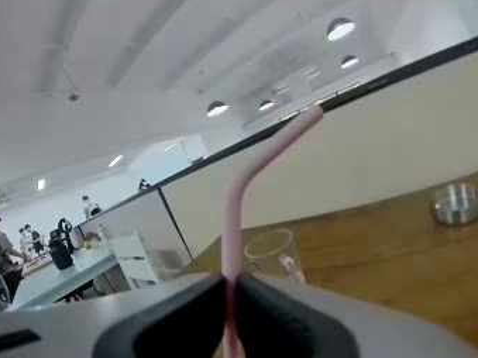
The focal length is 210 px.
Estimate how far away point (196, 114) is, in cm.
544.8
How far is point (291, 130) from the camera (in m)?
0.110
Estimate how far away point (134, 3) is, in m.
2.478
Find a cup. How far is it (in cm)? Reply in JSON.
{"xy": [278, 260], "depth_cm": 28.2}
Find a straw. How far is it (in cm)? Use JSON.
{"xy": [230, 245], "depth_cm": 9.9}
